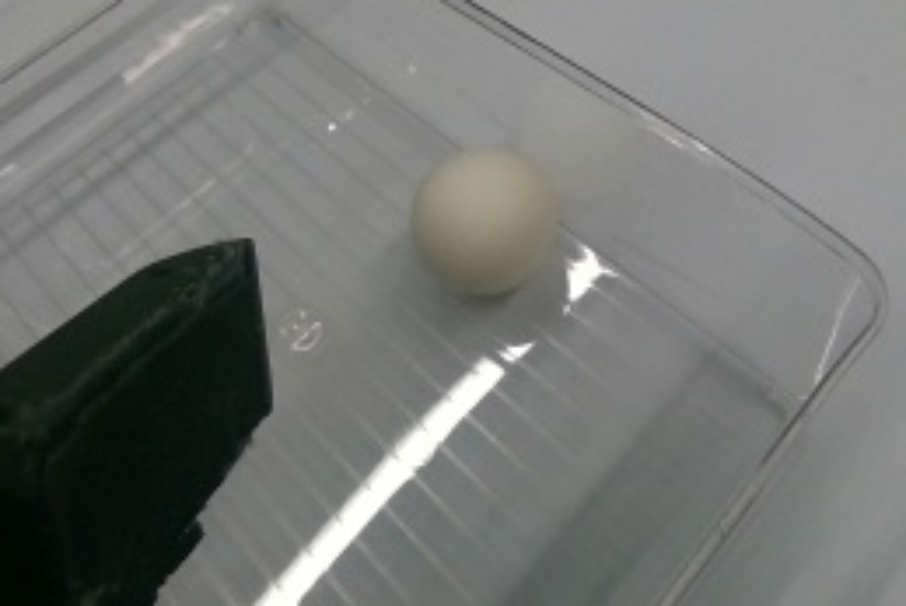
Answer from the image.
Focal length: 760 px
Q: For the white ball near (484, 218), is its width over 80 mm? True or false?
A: False.
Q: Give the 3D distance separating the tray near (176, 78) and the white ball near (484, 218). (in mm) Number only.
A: 156
